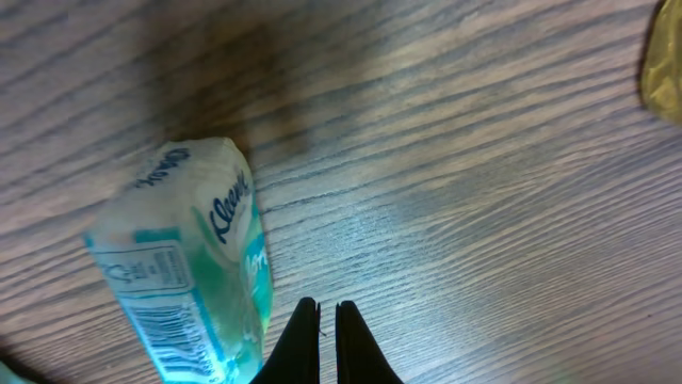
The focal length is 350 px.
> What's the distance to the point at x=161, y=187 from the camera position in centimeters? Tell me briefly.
Around 7.8 cm.
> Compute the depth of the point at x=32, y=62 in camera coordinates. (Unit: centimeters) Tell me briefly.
Depth: 9.5 cm.
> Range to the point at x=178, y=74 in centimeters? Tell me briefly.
Somewhere near 10.2 cm.
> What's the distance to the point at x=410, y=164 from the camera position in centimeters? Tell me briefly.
12.8 cm.
